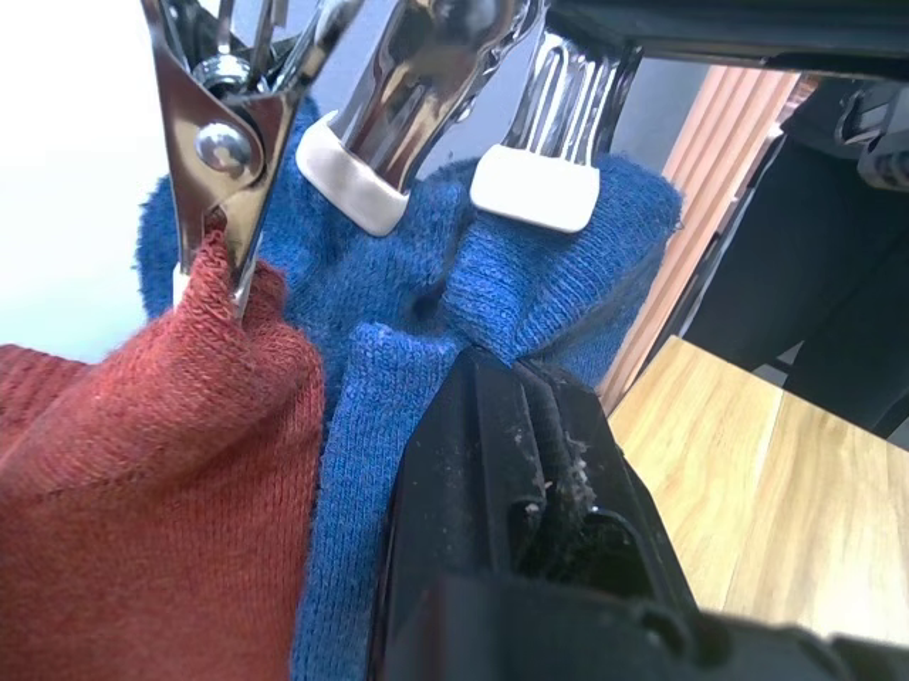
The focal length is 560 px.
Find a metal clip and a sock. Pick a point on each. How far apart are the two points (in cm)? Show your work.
Metal clip: pixel (537, 178), depth ≈ 8.9 cm
Sock: pixel (159, 464), depth ≈ 7.0 cm
Gap in the image plane ≈ 6.6 cm
Depth gap = 8.9 - 7.0 = 1.9 cm
Straight-line distance = √(gap in the image plane² + depth gap²) = √(6.6² + 1.9²) = 6.9 cm
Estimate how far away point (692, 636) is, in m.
0.05
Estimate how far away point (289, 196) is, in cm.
9.7
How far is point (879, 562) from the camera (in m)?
0.34
